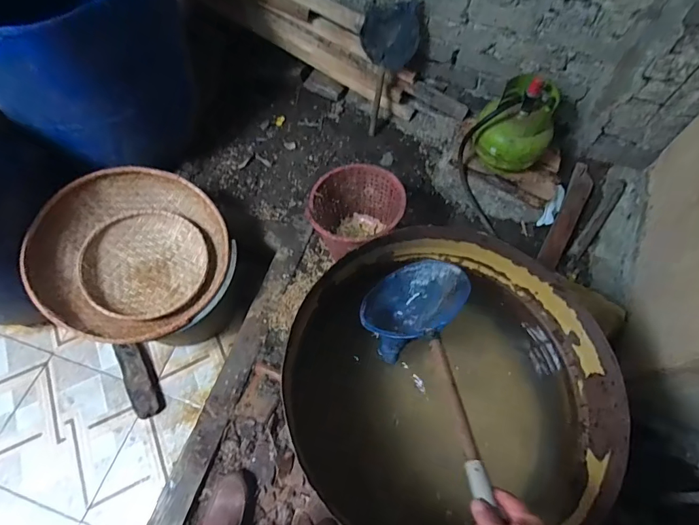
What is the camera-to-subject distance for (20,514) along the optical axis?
1.268 metres

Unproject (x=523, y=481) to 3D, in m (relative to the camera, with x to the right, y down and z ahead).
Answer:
(0.376, 0.473, 0.902)

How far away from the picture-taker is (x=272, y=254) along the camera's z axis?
59.78 inches

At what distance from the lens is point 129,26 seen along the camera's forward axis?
1102 millimetres

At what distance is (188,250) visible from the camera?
1.375 meters

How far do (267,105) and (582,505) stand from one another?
1716mm

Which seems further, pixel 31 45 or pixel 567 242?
pixel 567 242

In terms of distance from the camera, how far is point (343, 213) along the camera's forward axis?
4.958ft

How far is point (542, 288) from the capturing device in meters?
0.849

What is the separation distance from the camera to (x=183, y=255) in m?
1.372

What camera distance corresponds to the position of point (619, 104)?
4.654 ft

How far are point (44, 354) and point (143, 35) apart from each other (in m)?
1.139

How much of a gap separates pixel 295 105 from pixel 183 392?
1238 millimetres

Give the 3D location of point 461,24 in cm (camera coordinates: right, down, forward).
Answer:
(38.1, -81.0, 142.1)

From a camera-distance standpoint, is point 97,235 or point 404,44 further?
point 404,44

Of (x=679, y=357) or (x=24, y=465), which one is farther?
(x=24, y=465)

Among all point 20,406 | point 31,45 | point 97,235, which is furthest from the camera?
point 20,406

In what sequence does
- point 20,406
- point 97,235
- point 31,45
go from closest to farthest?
point 31,45, point 97,235, point 20,406

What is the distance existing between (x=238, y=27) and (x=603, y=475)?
1.797 m

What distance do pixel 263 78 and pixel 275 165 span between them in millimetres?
406

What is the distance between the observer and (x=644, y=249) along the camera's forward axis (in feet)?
4.577

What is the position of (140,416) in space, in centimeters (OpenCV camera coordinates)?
(-68.1, 50.3, 136.4)

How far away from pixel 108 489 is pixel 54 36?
1.287m
